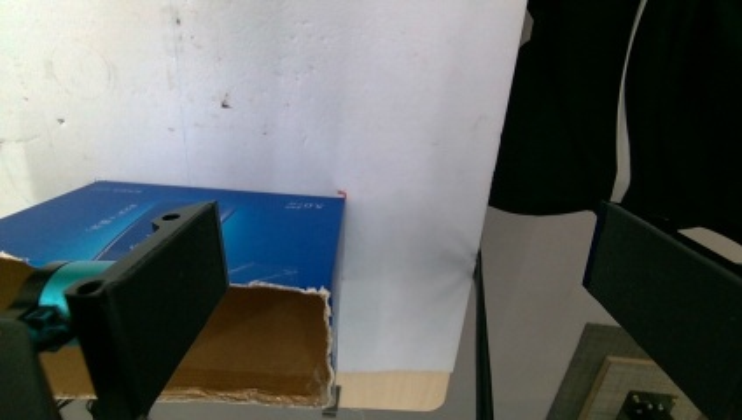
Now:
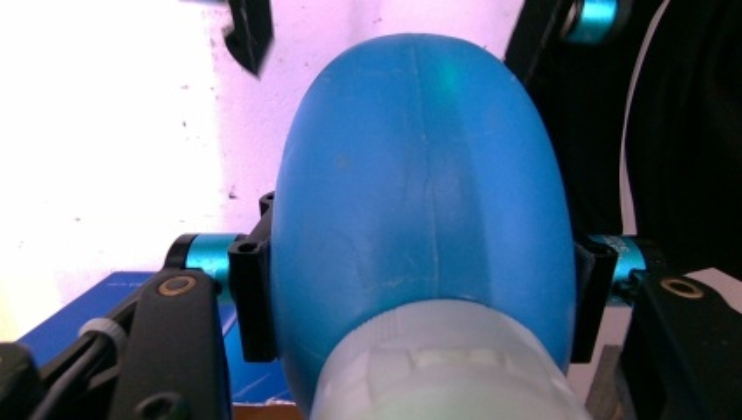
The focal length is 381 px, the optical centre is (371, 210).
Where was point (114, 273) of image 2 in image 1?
[98, 182]
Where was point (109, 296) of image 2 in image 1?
[92, 198]
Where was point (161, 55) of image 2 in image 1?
out of view
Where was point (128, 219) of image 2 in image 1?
[115, 124]
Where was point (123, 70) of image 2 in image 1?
out of view
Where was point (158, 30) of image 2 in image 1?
out of view
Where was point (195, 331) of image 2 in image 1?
on the gripper
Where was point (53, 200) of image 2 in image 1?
[35, 97]
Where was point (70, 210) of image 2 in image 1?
[54, 110]
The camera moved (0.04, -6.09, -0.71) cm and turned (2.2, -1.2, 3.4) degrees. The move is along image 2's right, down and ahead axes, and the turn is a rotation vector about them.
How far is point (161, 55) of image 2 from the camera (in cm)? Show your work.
Match in image 1: out of view, so can't triangulate
Depth ~ 31.6 cm
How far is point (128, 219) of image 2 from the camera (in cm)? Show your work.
Match in image 1: (115, 124)
Lens distortion: small
Corrected for the turn = (115, 124) rotated by (-2.2, 1.2, -3.4) degrees = (124, 155)
Disparity in y = 155 - 219 = -64 px
Pixels from centre = 155 - 210 = -55 px
Depth = (focal length * move down - pixels from centre * move ahead) / disparity = (381 * (-6.09) - (-55) * (-0.71)) / (-64) = (-2320.29 - 39.05) / (-64) = -2359.34 / (-64) = 36.9 cm
